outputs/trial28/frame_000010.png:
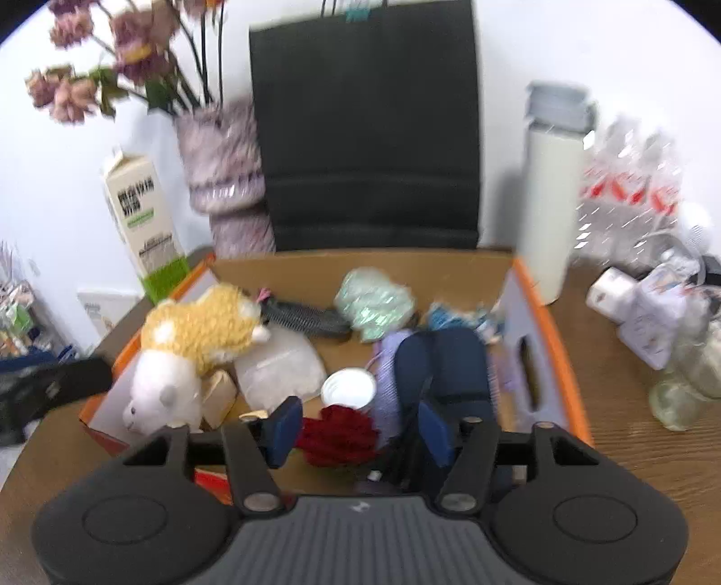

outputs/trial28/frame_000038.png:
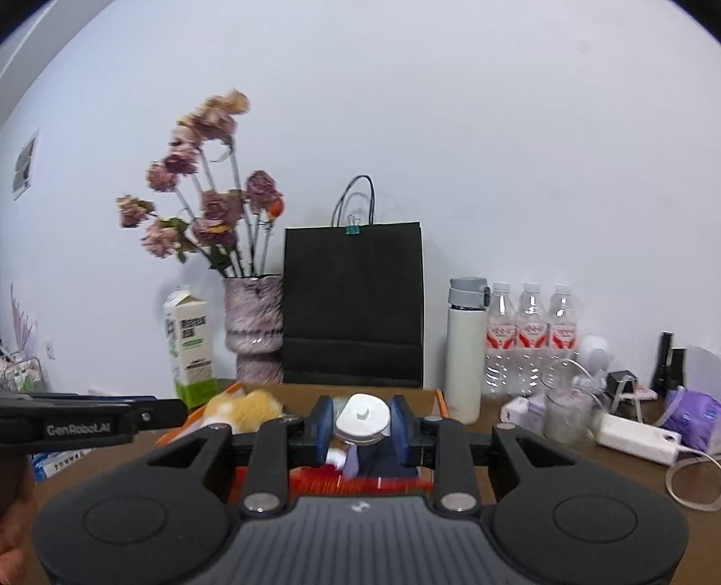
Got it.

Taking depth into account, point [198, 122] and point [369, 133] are 13.7 inches apart.
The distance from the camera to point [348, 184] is 24.6 inches.
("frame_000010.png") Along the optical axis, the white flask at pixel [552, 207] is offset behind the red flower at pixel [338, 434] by 2.3 inches.
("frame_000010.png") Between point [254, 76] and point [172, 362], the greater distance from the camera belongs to point [254, 76].
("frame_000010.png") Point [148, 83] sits 10.9 inches from the camera.
